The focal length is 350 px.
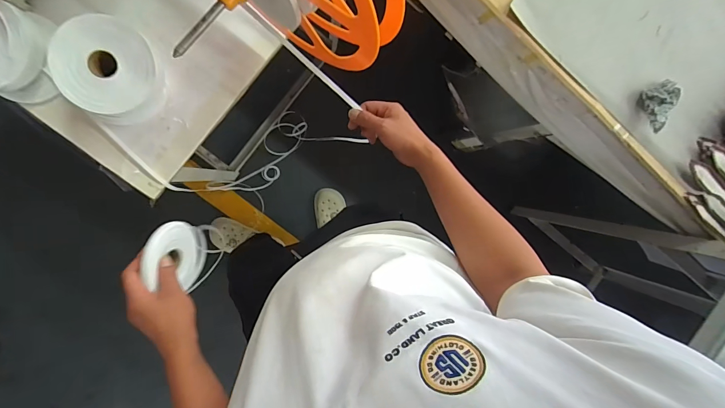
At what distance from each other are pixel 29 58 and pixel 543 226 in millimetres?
1416

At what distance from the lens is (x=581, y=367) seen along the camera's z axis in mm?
210

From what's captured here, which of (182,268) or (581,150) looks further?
(581,150)

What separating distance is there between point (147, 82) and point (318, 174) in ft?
3.04

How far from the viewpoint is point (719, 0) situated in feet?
2.08

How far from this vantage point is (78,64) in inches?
19.80

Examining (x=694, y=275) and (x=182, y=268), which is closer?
(x=182, y=268)

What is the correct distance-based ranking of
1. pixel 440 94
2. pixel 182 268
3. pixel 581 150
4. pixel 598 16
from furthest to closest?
pixel 440 94
pixel 581 150
pixel 598 16
pixel 182 268

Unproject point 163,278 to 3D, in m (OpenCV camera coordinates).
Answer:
(-0.267, 0.100, 0.475)

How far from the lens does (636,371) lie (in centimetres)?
19.9

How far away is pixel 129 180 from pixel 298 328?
1.533 feet

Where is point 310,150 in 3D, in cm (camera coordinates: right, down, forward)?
(-20.9, -21.6, 141.2)

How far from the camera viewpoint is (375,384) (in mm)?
238

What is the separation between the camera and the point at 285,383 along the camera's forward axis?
0.29 metres

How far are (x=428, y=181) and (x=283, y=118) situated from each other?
84.8 centimetres

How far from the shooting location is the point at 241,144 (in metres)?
1.25

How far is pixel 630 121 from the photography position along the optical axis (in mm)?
650

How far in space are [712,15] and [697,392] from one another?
30.60 inches

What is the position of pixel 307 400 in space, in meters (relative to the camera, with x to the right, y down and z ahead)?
(-0.040, 0.143, 0.257)

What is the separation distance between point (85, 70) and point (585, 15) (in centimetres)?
81.6

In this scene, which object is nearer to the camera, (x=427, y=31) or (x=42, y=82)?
(x=42, y=82)

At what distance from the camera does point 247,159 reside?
1225 millimetres

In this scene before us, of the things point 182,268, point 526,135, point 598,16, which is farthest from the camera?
point 526,135
